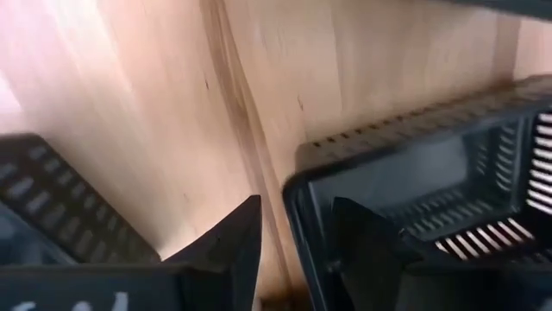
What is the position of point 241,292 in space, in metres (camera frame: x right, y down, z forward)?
(-0.008, 0.034, 0.070)

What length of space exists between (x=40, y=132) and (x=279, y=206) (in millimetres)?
120

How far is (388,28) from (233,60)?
75 mm

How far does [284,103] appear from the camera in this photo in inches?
5.42

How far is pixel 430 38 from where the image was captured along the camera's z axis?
0.450ft

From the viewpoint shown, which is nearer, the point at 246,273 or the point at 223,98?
the point at 246,273

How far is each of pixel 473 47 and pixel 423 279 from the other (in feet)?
0.464

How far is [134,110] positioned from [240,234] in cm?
8.9

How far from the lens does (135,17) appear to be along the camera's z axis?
0.375 ft

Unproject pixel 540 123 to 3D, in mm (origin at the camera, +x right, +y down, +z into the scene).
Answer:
(155, -20, 162)

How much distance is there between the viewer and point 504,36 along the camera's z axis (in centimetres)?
14.3

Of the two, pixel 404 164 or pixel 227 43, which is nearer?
pixel 227 43

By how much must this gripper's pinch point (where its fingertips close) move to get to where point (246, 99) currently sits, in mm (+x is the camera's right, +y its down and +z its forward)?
(-24, -46, 25)

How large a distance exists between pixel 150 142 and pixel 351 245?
103 millimetres

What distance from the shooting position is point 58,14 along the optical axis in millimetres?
109

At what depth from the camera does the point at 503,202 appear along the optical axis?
183mm

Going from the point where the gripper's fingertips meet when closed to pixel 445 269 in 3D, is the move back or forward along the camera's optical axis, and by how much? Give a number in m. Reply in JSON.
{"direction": "back", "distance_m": 0.058}

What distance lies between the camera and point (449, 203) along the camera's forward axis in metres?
0.176

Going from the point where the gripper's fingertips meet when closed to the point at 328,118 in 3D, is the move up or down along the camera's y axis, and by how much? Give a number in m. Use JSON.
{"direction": "up", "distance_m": 0.038}

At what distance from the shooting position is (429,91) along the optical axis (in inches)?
5.80

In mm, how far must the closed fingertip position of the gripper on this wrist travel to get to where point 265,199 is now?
50

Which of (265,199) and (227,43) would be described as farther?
(265,199)

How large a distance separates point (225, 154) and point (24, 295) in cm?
11.0

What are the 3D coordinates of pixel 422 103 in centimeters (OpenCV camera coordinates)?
(7.9, -2.9, 14.9)

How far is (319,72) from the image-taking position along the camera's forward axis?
13.4 centimetres

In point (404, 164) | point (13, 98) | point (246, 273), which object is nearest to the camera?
point (246, 273)

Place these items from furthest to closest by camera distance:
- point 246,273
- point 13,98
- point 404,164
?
point 404,164 > point 13,98 > point 246,273
